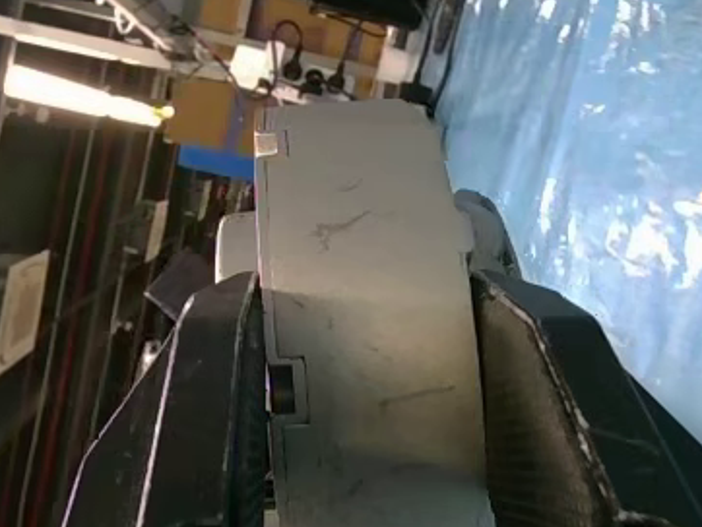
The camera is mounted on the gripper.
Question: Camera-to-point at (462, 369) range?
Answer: 8.7 centimeters

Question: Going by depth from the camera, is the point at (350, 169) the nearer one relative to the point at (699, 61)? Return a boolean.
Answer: true

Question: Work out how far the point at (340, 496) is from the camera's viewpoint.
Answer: 9.0 centimeters

